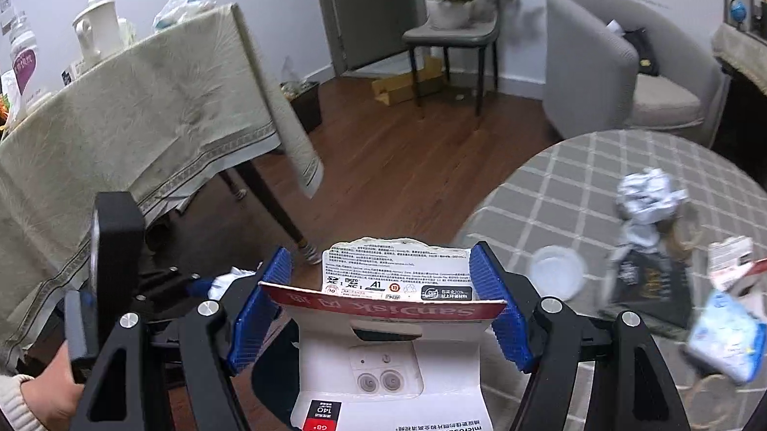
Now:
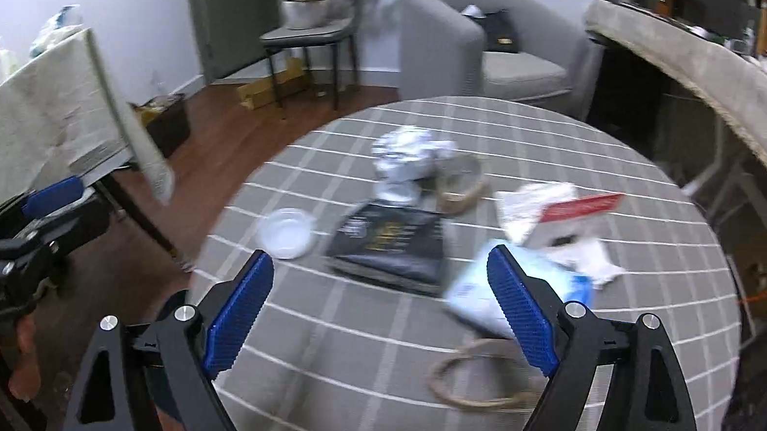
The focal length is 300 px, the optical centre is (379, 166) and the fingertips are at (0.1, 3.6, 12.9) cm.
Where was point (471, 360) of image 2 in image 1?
[695, 395]
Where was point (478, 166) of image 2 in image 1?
[694, 215]
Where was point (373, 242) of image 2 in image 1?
[645, 289]
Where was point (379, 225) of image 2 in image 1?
[643, 271]
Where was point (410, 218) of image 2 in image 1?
[662, 264]
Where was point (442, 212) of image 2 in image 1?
[678, 259]
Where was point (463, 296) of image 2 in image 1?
[701, 340]
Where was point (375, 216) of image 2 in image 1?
[638, 262]
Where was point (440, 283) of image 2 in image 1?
[687, 328]
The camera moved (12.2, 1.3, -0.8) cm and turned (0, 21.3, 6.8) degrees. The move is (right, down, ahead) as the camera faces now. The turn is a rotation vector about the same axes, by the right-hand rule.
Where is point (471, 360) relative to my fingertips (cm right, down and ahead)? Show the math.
In image 1: (695, 395)
Lens distortion: too large to triangulate
Depth ≈ 13.1 cm
Right of the camera ≈ 4.9 cm
Down from the camera ≈ 10.4 cm
From the fingertips = (right, down, depth) - fingertips = (4.9, 10.4, 13.1) - (0.1, 3.6, 12.9) = (4.8, 6.8, 0.2) cm
Between the fingers? no
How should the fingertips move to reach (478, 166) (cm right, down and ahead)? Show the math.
In image 1: (694, 215)
Lens distortion: too large to triangulate
Depth ≈ 23.9 cm
Right of the camera ≈ 8.2 cm
Down from the camera ≈ 0.0 cm
From the fingertips = (right, down, depth) - fingertips = (8.2, 0.0, 23.9) - (0.1, 3.6, 12.9) = (8.1, -3.6, 11.0) cm
Between the fingers? no
